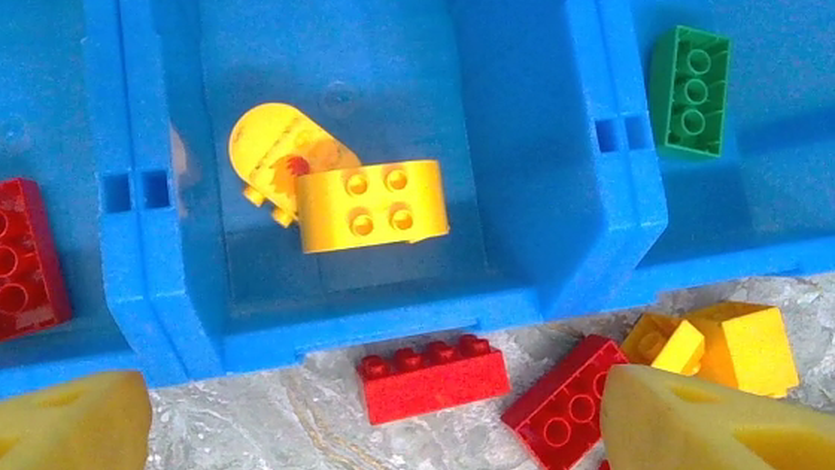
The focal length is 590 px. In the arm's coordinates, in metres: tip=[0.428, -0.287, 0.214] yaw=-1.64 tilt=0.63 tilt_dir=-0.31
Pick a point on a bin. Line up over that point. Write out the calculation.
Bin: pixel (522, 47)
Going straight down, the gripper lands at: (313, 328)
Error right in the image ≈ 0.080 m
Error up in the image ≈ 0.109 m
Image right, in the arm's axes = (cos(yaw), sin(yaw)) = (cos(-1.64), sin(-1.64)) = (-0.069, -0.998)
Image up, in the arm's axes = (-sin(yaw), cos(yaw)) = (0.998, -0.069)
Move = error right × image right + error up × image up = 0.080 × (-0.069, -0.998) + 0.109 × (0.998, -0.069) = (0.103, -0.087) m
Goal = tip + move = (0.428, -0.287) + (0.103, -0.087) = (0.531, -0.374) m
Distance to move = √(0.103² + (-0.087)²) = 0.135 m
Lined up before moving (within 0.02 m)? 0.135 ≥ 0.02, so no
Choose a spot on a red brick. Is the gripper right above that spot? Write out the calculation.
Red brick: pixel (433, 378)
Going straight down, the gripper lands at: (313, 328)
Error right in the image ≈ 0.055 m
Error up in the image ≈ -0.024 m
Image right, in the arm's axes = (cos(yaw), sin(yaw)) = (cos(-1.64), sin(-1.64)) = (-0.069, -0.998)
Image up, in the arm's axes = (-sin(yaw), cos(yaw)) = (0.998, -0.069)
Move = error right × image right + error up × image up = 0.055 × (-0.069, -0.998) + (-0.024) × (0.998, -0.069) = (-0.028, -0.053) m
Goal = tip + move = (0.428, -0.287) + (-0.028, -0.053) = (0.400, -0.340) m
Distance to move = √((-0.028)² + (-0.053)²) = 0.060 m
Lined up (within 0.02 m)? 0.060 ≥ 0.02, so no
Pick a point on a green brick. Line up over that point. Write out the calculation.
Green brick: pixel (691, 91)
Going straight down, the gripper lands at: (313, 328)
Error right in the image ≈ 0.200 m
Error up in the image ≈ 0.115 m
Image right, in the arm's axes = (cos(yaw), sin(yaw)) = (cos(-1.64), sin(-1.64)) = (-0.069, -0.998)
Image up, in the arm's axes = (-sin(yaw), cos(yaw)) = (0.998, -0.069)
Move = error right × image right + error up × image up = 0.200 × (-0.069, -0.998) + 0.115 × (0.998, -0.069) = (0.101, -0.208) m
Goal = tip + move = (0.428, -0.287) + (0.101, -0.208) = (0.529, -0.495) m
Distance to move = √(0.101² + (-0.208)²) = 0.231 m
Lined up before moving (within 0.02 m)? 0.231 ≥ 0.02, so no
